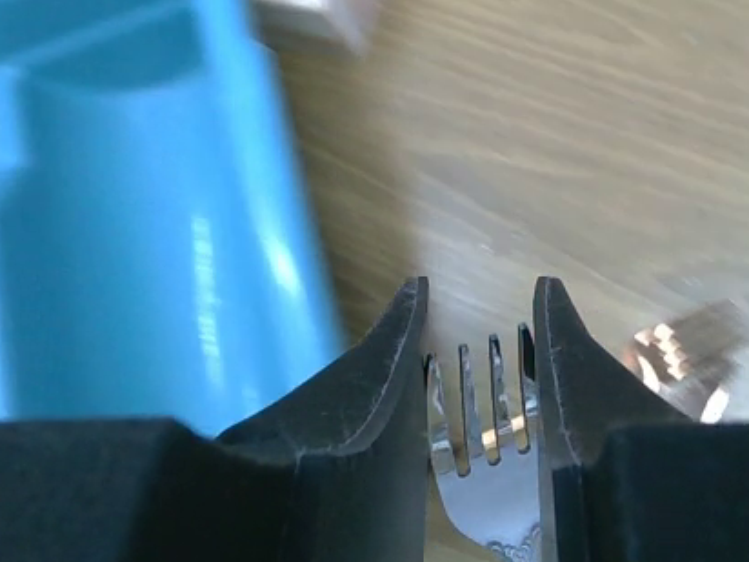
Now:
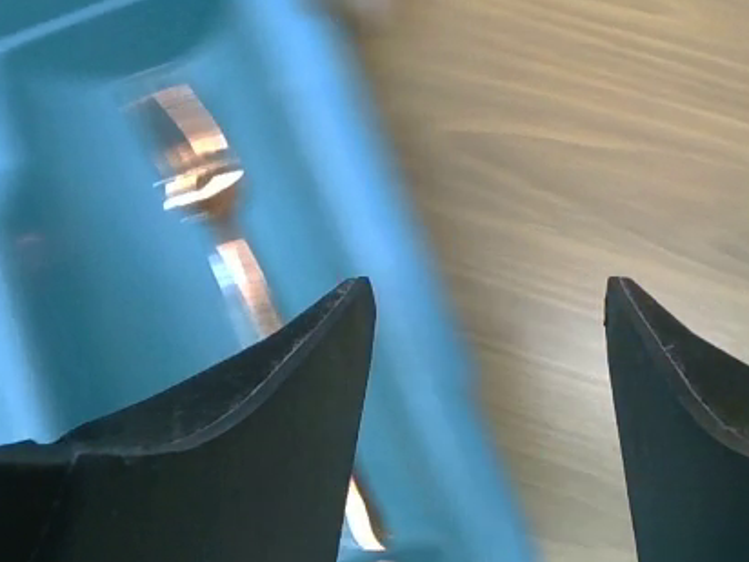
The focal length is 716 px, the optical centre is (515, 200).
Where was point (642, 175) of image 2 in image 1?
[594, 204]
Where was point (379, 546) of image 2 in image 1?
hidden
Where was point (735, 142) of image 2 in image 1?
[693, 176]
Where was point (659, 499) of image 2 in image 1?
on the gripper
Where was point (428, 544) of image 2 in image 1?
hidden
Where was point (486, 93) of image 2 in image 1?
[451, 117]
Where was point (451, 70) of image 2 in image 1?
[421, 93]
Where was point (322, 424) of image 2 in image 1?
on the gripper
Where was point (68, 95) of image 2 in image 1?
[80, 105]
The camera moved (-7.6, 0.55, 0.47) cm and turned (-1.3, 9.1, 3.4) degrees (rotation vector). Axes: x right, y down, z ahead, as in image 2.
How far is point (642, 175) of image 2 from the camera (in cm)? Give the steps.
Match in image 1: (594, 204)
Lens distortion: small
Corrected for the turn = (594, 204) rotated by (1.3, -9.1, -3.4) degrees = (480, 186)
Parallax in x = 480 - 642 = -162 px
Pixels from centre = 480 - 515 = -35 px
Depth = (focal length * move right - pixels from centre * move ahead) / parallax = (716 * (-7.6) - (-35) * 0.47) / (-162) = (-5441.6 - (-16.45)) / (-162) = -5425.15 / (-162) = 33.5 cm
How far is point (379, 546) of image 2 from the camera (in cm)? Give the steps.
Match in image 1: hidden, so can't triangulate
Depth: about 27.0 cm
